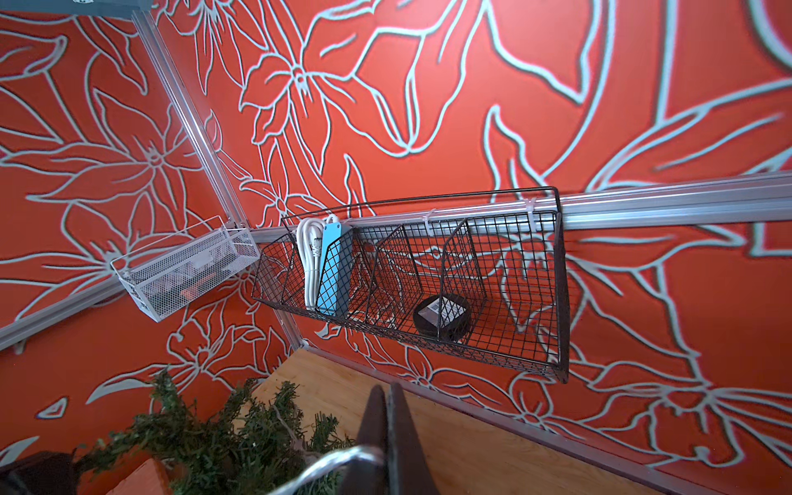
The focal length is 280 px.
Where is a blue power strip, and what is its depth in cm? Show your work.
Pixel: (336, 263)
Endpoints: (320, 268), (350, 271)
Span in the image = √((350 - 320)² + (271 - 268)²) = 30 px
Real span ≈ 5.4 cm
Depth = focal length × real span / span in the image = 280 × 5.4 / 30 = 50.4 cm
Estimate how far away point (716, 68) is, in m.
0.23
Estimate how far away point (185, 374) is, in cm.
73.8
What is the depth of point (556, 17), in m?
0.27
